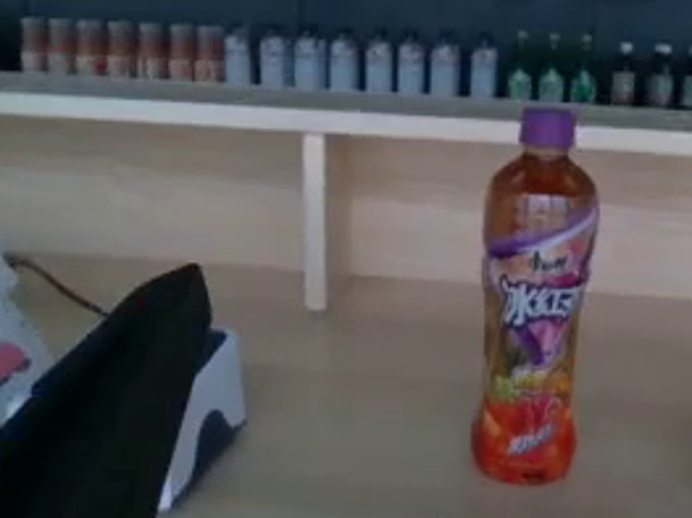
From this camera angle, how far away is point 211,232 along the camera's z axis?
0.89 m

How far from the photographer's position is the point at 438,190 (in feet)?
2.63

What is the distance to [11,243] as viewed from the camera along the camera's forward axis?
37.32 inches

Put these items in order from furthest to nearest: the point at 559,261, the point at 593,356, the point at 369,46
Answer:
the point at 369,46 → the point at 593,356 → the point at 559,261

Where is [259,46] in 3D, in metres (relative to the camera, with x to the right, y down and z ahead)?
(-0.211, -0.553, 2.360)

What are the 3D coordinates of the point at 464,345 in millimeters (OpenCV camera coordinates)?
(97, 70, 686)

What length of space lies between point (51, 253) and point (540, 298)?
62.6cm

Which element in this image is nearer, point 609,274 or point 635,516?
point 635,516

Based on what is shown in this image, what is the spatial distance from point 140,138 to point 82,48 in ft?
5.47

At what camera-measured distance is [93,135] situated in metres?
0.88

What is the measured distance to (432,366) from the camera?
651mm

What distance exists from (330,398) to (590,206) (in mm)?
258

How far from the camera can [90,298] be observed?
809 millimetres

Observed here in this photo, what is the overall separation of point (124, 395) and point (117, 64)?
2417 millimetres

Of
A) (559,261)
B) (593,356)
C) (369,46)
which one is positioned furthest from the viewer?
(369,46)

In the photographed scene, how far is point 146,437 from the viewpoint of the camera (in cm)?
10.1

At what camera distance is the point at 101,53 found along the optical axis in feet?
7.90

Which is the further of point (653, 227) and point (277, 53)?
point (277, 53)

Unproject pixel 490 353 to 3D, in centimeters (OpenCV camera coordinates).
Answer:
(8.2, 5.3, 47.7)

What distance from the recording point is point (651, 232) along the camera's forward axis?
2.519ft

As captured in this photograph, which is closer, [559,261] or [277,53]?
[559,261]

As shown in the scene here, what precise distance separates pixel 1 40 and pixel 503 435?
243.8cm

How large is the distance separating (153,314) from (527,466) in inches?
16.13
